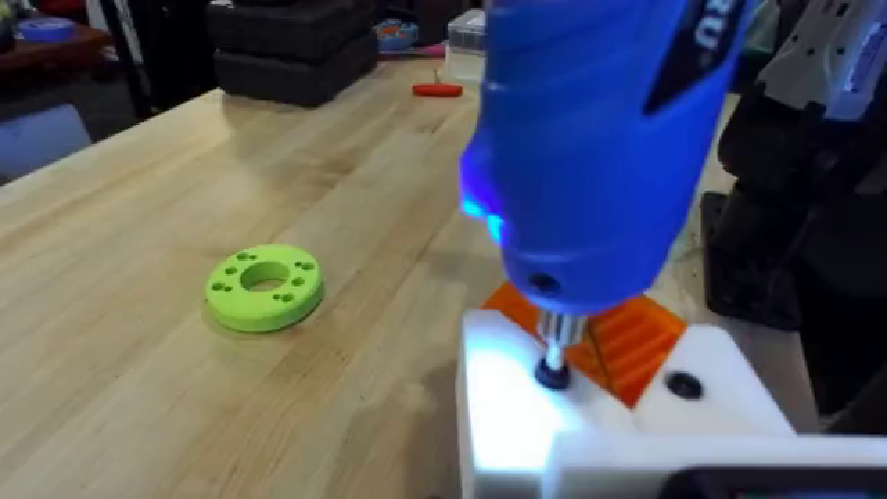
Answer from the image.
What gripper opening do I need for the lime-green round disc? 8.5 cm
